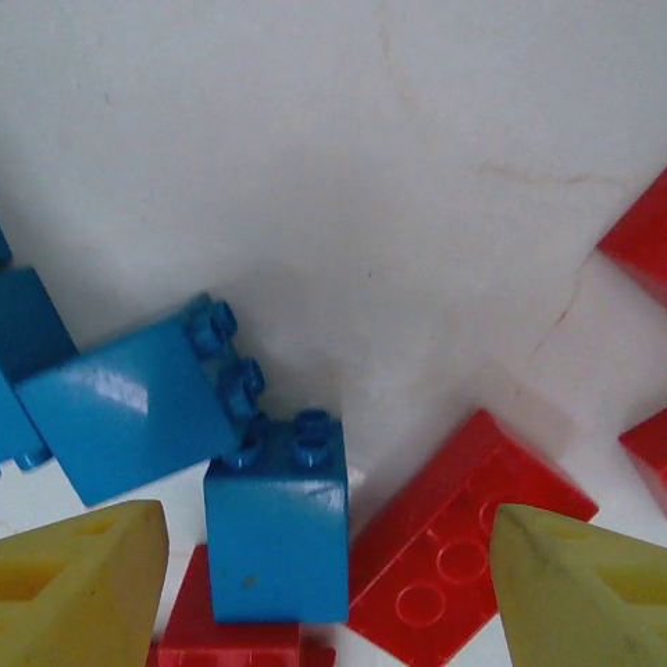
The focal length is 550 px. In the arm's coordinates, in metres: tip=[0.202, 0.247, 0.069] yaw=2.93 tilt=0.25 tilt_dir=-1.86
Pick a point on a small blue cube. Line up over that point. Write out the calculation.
Small blue cube: at (278, 542)
Where the gripper would land: (328, 457)
Gap right in the picture ≈ -0.011 m
Gap up in the picture ≈ -0.019 m
Picture right, in the arm's axes = (cos(yaw), sin(yaw)) = (cos(2.93), sin(2.93)) = (-0.978, 0.210)
Picture up, in the arm's axes = (-sin(yaw), cos(yaw)) = (-0.210, -0.978)
Move = gap right × picture right + gap up × picture up = -0.011 × (-0.978, 0.210) + (-0.019) × (-0.210, -0.978) = (0.015, 0.016) m
New position = tip + move = (0.202, 0.247) + (0.015, 0.016) = (0.217, 0.263) m
Length of the move = √(0.015² + 0.016²) = 0.022 m
Already lined up (within 0.02 m)? 0.022 ≥ 0.02, so no
